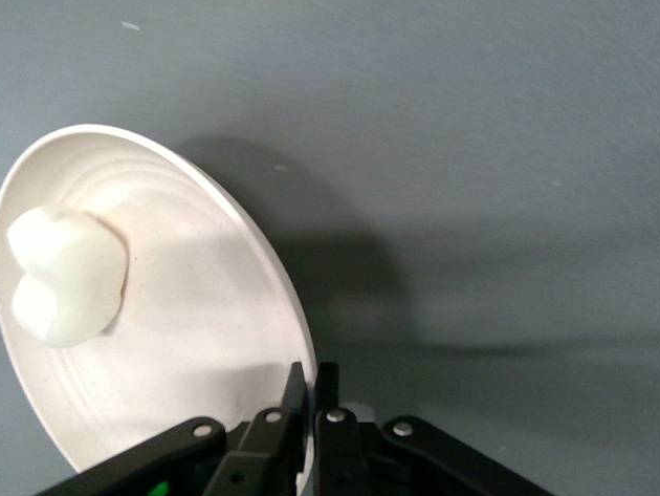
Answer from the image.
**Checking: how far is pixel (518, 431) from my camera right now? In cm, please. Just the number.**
16.9

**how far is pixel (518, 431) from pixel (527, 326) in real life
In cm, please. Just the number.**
5.0

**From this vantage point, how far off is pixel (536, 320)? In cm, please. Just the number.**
15.2

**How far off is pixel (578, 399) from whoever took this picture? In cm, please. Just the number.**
15.4

